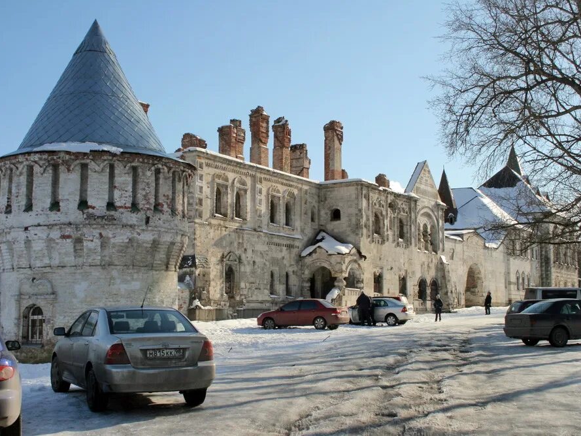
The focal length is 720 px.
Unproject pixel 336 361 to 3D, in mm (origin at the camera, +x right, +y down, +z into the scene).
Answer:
(1025, 3208, 16218)

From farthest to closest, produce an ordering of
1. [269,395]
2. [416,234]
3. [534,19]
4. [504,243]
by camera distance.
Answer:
[416,234] → [504,243] → [534,19] → [269,395]

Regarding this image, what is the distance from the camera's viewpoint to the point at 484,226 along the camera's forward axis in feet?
78.1

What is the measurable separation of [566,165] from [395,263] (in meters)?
25.1

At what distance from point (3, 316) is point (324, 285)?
2131cm

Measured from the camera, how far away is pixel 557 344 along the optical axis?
19.4 meters

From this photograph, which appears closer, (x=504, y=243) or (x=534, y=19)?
(x=534, y=19)

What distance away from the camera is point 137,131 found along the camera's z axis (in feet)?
81.6

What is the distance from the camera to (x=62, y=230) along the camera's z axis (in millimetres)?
23457

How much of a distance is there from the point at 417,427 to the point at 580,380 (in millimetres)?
5190

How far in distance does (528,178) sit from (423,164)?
1145 inches

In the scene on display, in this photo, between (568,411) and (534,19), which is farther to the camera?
(534,19)

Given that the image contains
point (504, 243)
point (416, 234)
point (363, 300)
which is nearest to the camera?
point (504, 243)

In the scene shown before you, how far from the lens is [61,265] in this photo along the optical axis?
23707mm

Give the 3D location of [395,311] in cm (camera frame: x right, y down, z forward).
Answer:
(470, 417, 3231)

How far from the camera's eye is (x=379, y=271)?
44685 mm

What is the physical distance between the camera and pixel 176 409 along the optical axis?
10.2 meters

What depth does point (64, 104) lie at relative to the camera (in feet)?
82.1

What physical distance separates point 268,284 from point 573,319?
20.7 m

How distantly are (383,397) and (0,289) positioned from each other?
18.4 m

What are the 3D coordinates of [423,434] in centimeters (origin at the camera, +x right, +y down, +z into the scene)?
(151, 246, 824)

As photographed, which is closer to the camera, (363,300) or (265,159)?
(363,300)

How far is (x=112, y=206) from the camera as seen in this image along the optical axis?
23.7 m
